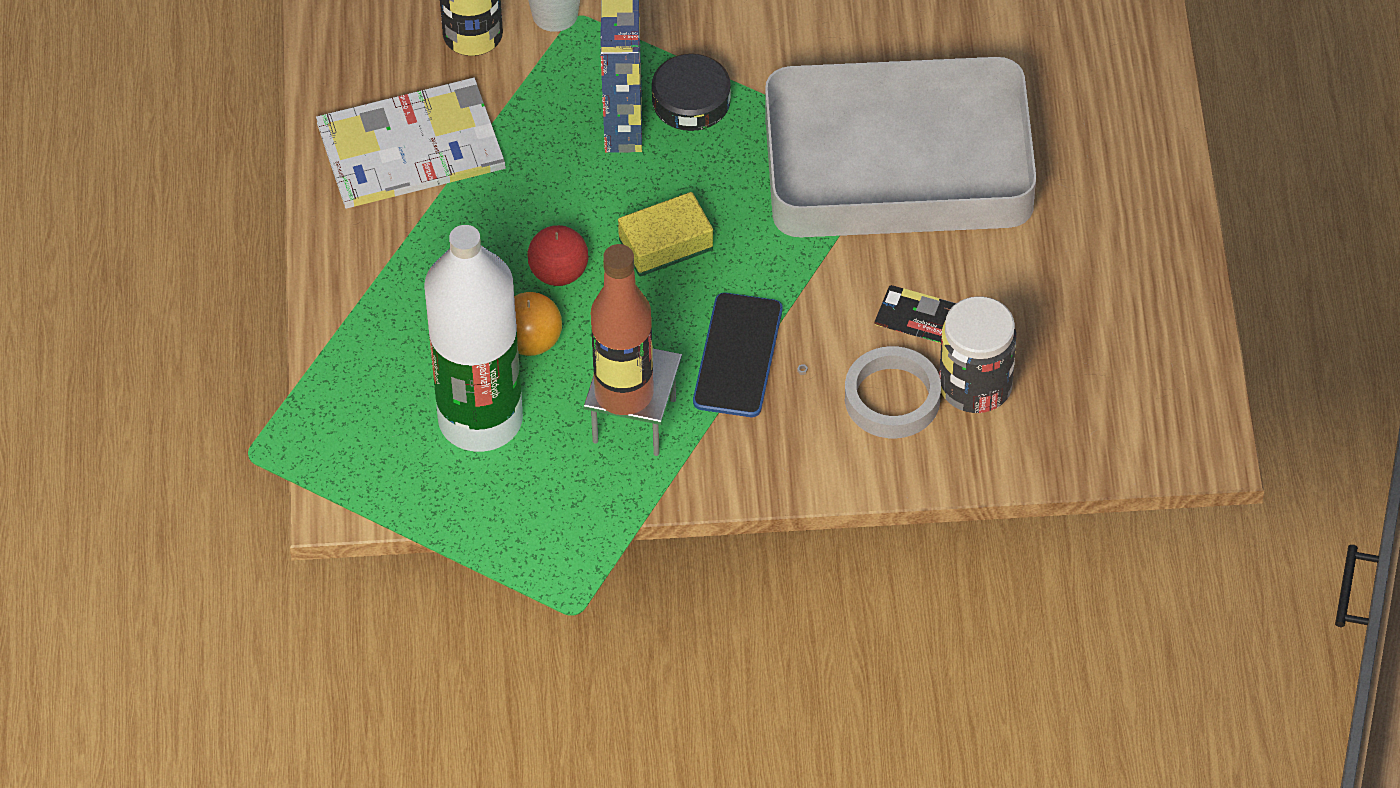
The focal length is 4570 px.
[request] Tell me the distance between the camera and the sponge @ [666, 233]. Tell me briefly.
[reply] Approximately 4.81 meters.
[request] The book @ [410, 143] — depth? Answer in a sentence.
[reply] I'd say 4.91 meters.
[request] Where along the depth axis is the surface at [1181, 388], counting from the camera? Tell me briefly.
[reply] About 4.74 meters from the camera.
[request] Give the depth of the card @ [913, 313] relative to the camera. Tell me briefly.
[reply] Somewhere near 4.80 meters.
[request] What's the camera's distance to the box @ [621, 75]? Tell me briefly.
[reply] Roughly 4.81 meters from the viewpoint.
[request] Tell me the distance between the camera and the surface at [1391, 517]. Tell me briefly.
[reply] Close to 5.06 meters.
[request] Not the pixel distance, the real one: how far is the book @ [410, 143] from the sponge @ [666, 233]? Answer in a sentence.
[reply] It's about 0.31 meters.
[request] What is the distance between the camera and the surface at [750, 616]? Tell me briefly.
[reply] 5.39 meters or so.
